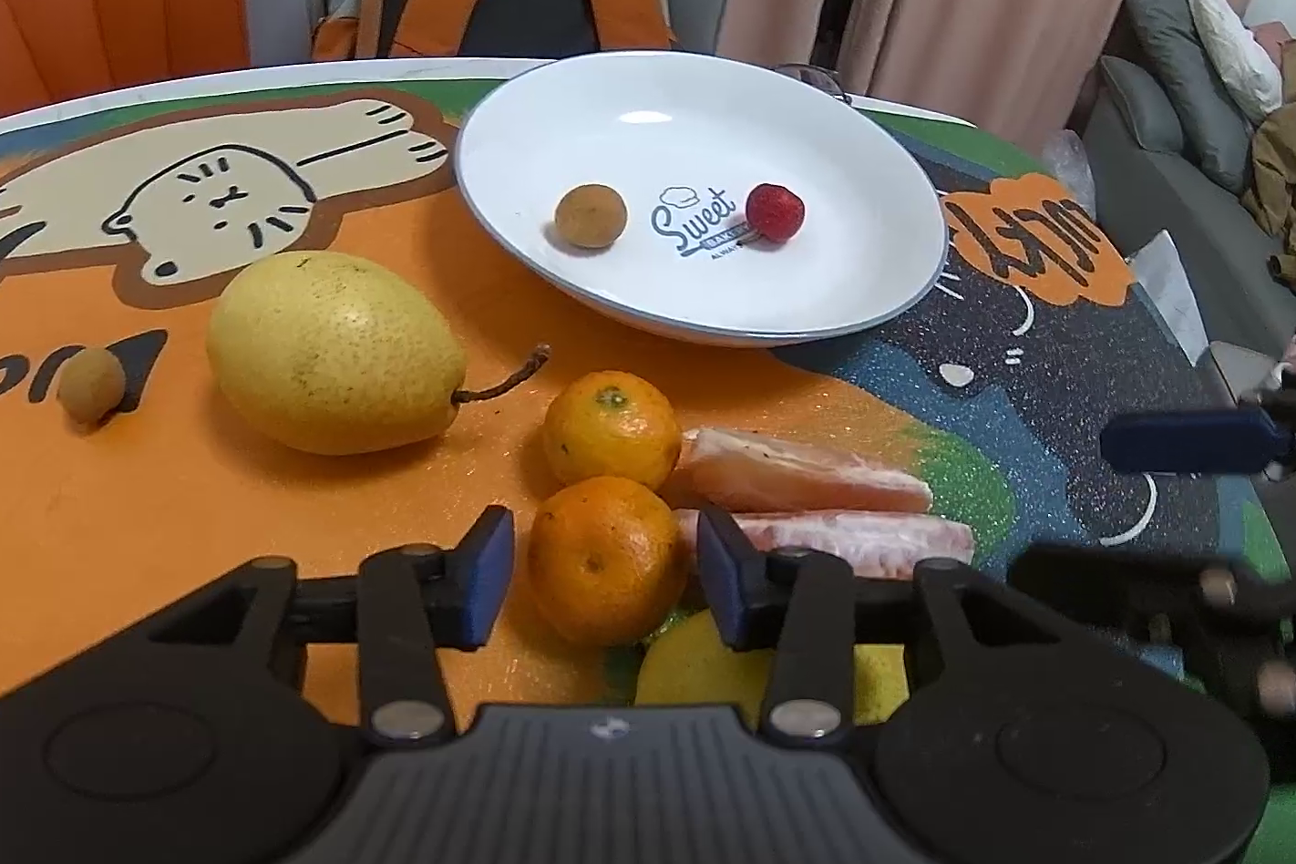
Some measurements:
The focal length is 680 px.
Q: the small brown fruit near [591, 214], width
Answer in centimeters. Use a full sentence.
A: Measured across, the small brown fruit near [591, 214] comes to 2.8 cm.
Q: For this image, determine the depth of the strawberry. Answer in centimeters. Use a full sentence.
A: Relative to the camera, the strawberry sits at a depth of 27.3 cm.
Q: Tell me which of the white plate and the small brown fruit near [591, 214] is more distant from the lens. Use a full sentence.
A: Out of the white plate and the small brown fruit near [591, 214], the one further from the camera is the white plate.
